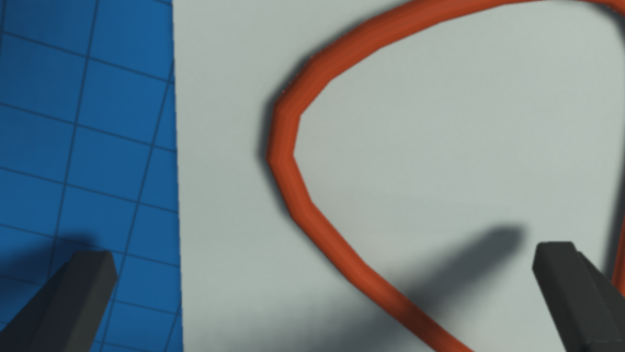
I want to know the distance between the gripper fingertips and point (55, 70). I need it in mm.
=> 60
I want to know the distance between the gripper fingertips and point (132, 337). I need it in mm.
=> 56
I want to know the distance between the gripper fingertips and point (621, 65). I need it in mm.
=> 66
